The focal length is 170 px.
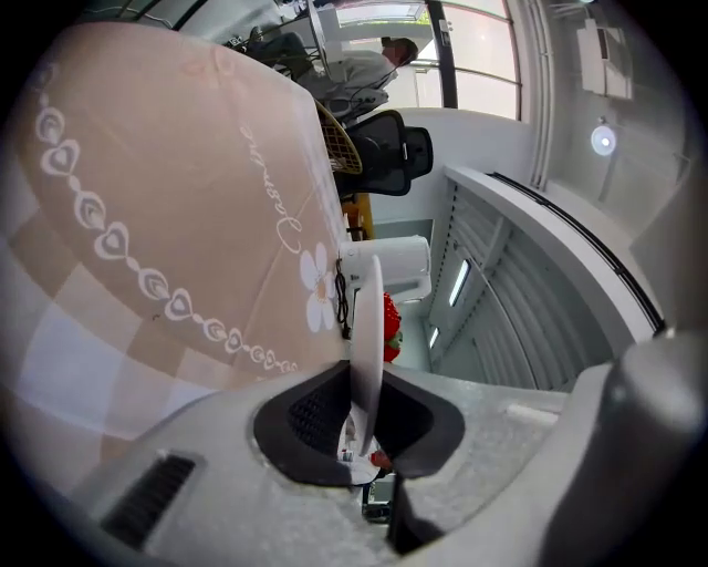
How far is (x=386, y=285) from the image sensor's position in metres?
0.490

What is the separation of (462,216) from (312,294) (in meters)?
3.955

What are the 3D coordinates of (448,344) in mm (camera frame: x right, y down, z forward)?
(2648, 1824, 4159)

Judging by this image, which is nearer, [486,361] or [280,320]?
[280,320]

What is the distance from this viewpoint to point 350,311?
0.543m

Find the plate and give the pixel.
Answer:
[365,320]

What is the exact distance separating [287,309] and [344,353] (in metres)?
0.295

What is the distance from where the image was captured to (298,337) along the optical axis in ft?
0.687

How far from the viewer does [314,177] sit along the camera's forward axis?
0.316 meters

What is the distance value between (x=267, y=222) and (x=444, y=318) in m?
5.301

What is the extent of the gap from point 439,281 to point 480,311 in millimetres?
2233

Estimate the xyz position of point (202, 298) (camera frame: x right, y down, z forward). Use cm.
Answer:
(-9.9, 1.2, 8.7)

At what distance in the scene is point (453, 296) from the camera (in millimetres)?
3230

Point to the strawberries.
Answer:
(393, 318)

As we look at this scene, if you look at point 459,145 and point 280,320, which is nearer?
point 280,320

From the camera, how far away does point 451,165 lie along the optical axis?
282.8 centimetres

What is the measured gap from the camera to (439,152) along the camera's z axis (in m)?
2.669

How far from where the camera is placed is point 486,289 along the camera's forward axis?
2567 millimetres
